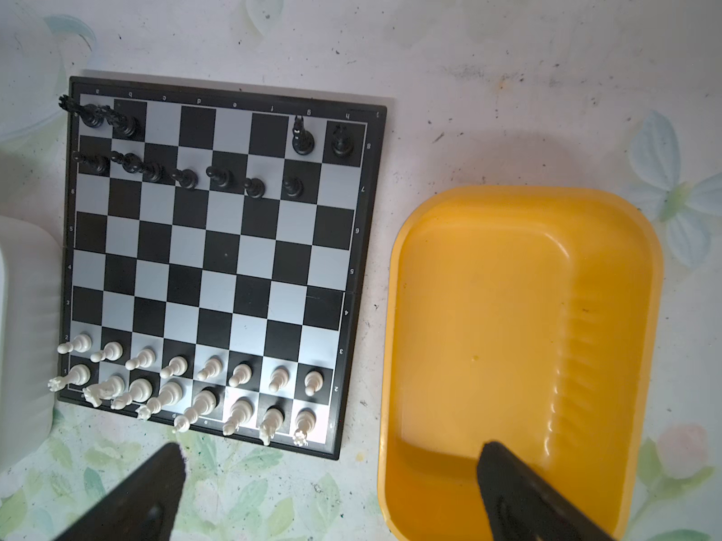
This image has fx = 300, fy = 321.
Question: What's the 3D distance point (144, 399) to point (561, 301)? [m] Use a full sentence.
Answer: The distance from point (144, 399) to point (561, 301) is 0.370 meters.

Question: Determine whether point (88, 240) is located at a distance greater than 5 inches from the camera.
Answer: yes

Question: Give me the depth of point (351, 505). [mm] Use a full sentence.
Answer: The distance between the lens and point (351, 505) is 281 millimeters.

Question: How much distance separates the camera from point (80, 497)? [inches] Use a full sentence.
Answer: From the lens, point (80, 497) is about 11.2 inches away.

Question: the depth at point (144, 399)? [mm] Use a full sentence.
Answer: The z-distance from the camera to point (144, 399) is 254 millimeters.

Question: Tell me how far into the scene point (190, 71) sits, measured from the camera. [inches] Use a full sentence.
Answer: The depth of point (190, 71) is 10.5 inches.

